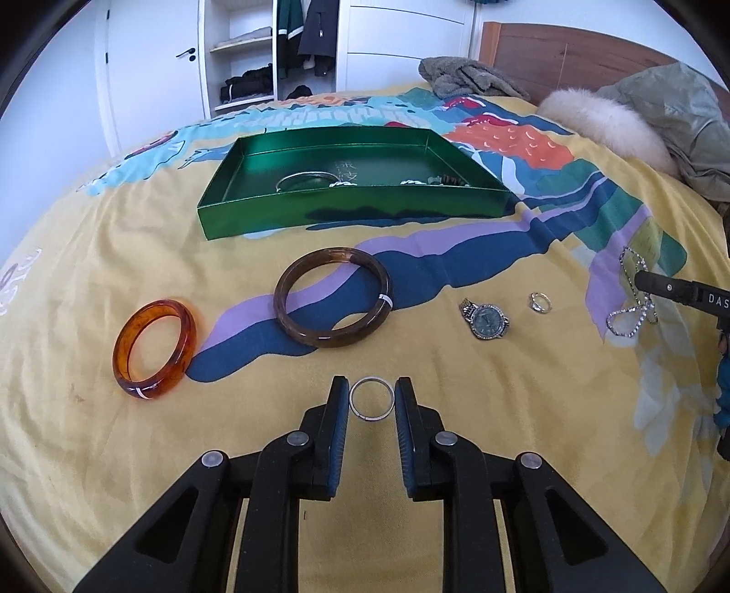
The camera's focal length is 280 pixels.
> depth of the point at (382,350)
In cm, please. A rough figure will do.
About 16 cm.
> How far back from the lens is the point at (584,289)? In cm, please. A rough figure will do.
About 20 cm.
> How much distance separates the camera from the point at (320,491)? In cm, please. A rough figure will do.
About 7 cm.
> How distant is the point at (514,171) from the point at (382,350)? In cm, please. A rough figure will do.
About 35 cm.
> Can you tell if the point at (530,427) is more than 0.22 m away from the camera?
No.
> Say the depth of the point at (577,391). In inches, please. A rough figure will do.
About 6 in.
